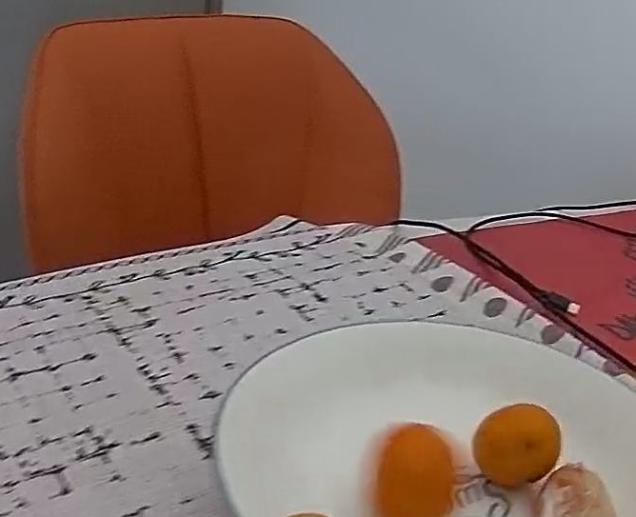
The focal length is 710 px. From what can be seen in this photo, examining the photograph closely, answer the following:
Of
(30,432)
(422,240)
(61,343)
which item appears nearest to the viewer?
(30,432)

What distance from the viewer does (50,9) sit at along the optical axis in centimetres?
147.7

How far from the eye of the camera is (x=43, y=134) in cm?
62.6

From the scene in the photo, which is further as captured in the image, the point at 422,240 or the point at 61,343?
the point at 422,240

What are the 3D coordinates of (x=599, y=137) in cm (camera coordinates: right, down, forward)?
(40.0, -18.4, 95.5)

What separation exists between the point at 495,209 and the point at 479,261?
0.615 meters

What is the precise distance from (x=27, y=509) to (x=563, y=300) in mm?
387

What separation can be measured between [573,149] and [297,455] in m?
0.845

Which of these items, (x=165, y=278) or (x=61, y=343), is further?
(x=165, y=278)

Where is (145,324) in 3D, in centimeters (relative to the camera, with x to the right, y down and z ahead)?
(-9.9, 3.6, 39.9)

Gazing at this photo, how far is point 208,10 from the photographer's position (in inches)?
67.33

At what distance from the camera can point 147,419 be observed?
12.57 inches

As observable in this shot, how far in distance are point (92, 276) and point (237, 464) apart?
0.255 metres

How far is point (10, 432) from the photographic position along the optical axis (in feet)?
0.993

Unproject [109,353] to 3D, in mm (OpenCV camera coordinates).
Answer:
(-112, 49, 368)

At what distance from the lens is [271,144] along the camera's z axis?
847mm

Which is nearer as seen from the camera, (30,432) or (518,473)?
(518,473)

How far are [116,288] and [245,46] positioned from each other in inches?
18.71

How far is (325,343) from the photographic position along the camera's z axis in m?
0.334

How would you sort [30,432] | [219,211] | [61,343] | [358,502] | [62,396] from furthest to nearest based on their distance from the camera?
1. [219,211]
2. [61,343]
3. [62,396]
4. [30,432]
5. [358,502]

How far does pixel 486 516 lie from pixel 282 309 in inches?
7.72

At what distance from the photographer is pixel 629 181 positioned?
0.925 metres

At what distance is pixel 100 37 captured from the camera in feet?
2.336
